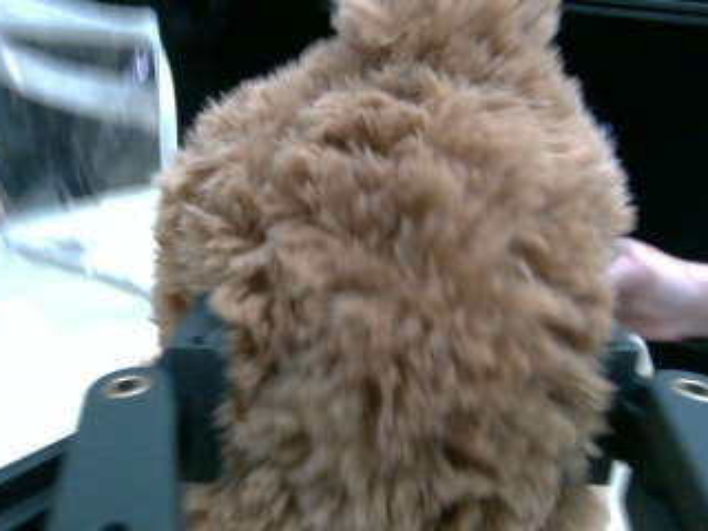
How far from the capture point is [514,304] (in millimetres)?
72

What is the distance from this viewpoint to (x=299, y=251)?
0.074 m

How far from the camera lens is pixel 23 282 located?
0.369 m

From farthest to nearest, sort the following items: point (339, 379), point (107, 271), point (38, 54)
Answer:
point (107, 271), point (38, 54), point (339, 379)

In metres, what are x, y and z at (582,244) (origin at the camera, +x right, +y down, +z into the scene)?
(0.035, -0.003, 0.075)

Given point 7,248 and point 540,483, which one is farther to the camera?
point 7,248

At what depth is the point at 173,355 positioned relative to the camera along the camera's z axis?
0.074 meters

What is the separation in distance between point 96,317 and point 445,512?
0.337 metres

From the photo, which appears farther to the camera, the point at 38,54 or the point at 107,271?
the point at 107,271

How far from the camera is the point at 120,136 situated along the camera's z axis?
1.048 ft

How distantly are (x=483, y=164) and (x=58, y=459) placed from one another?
75 mm

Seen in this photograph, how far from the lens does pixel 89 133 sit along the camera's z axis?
338 mm

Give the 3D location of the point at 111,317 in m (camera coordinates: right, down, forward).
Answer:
(-0.178, 0.038, 0.345)

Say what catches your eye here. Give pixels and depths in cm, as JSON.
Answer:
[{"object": "plush toy", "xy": [399, 275], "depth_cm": 7.2}, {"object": "bag", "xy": [9, 109], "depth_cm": 35.9}]

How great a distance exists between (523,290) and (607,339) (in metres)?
0.016

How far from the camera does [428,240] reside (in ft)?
0.236

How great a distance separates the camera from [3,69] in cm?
34.3

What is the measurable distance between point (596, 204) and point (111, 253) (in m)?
0.439
